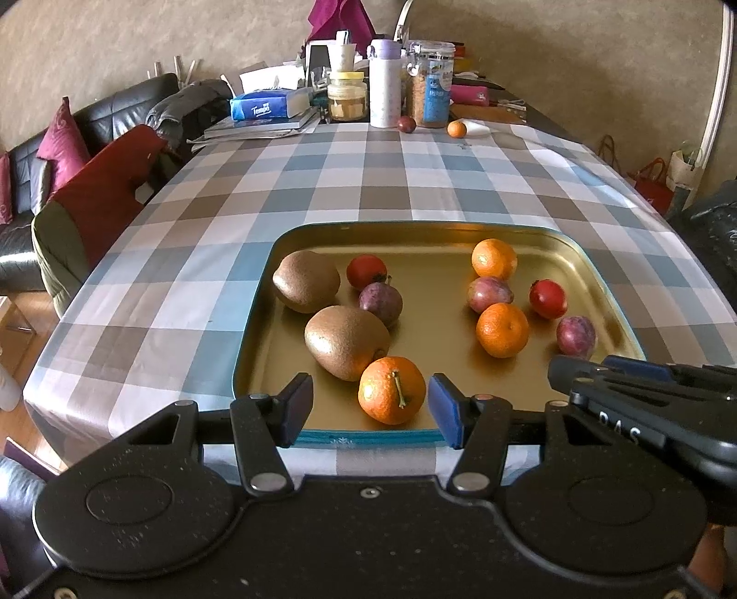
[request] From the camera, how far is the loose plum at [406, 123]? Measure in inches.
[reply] 23.4 in
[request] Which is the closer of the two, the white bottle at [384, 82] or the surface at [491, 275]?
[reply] the surface at [491, 275]
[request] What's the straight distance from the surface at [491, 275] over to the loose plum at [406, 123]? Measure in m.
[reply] 0.439 m
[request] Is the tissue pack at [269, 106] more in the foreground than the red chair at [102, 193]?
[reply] no
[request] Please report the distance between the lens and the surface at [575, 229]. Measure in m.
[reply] 0.382 m
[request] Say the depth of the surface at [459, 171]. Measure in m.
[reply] 0.485 m
